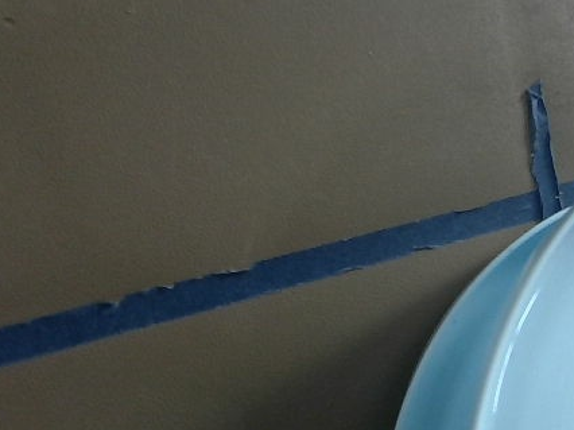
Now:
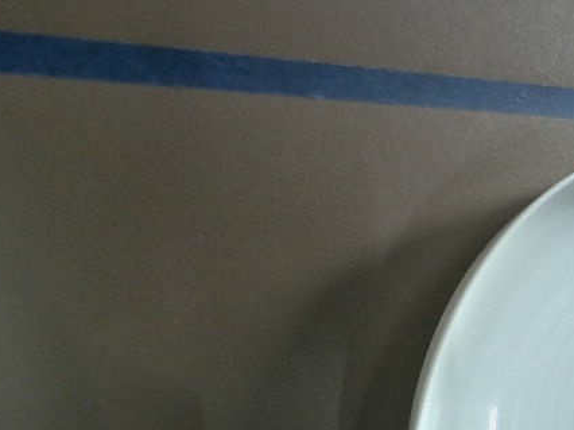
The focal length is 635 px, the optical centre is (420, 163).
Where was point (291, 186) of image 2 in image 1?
out of view
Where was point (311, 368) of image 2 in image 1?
out of view
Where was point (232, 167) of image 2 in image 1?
out of view
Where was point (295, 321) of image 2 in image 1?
out of view
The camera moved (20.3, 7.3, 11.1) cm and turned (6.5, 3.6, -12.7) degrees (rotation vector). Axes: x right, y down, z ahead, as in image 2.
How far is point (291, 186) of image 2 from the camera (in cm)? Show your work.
Same point in image 1: out of view, so can't triangulate
Estimated depth ≈ 16.2 cm
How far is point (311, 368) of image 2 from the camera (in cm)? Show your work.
Same point in image 1: out of view, so can't triangulate
Estimated depth ≈ 16.1 cm
